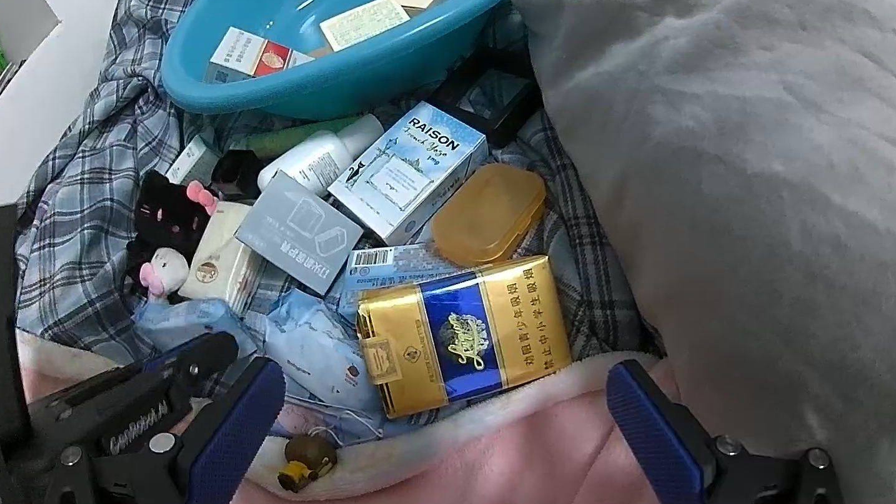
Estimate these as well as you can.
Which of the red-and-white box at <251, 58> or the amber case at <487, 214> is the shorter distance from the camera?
the amber case

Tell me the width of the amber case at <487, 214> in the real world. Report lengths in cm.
6.4 centimeters

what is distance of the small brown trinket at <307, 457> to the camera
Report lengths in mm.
165 millimeters

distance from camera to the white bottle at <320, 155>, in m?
0.227 meters

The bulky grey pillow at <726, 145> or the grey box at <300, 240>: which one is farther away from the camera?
the grey box

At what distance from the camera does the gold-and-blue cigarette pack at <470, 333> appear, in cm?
15.5 centimeters

